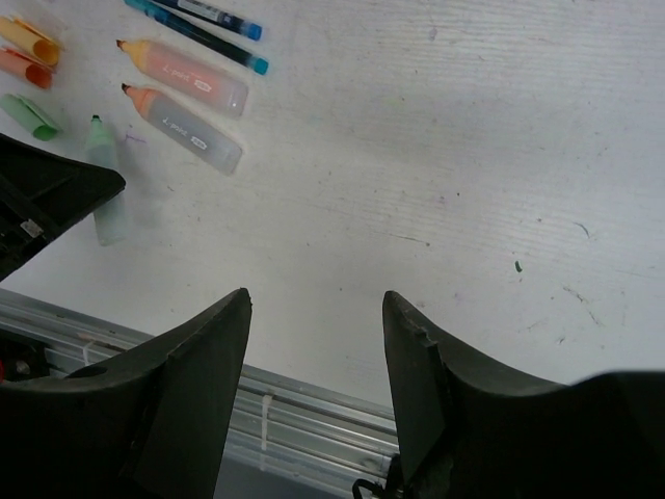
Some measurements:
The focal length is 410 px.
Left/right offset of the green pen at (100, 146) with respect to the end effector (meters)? Left by 0.178 m
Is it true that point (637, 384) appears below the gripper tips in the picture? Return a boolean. True
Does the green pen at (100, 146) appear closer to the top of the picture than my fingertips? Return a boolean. True
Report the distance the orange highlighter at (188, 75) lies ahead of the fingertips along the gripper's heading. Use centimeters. 18.8 cm
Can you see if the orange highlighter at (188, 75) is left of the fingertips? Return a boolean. True
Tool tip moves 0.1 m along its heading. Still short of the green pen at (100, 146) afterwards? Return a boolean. True
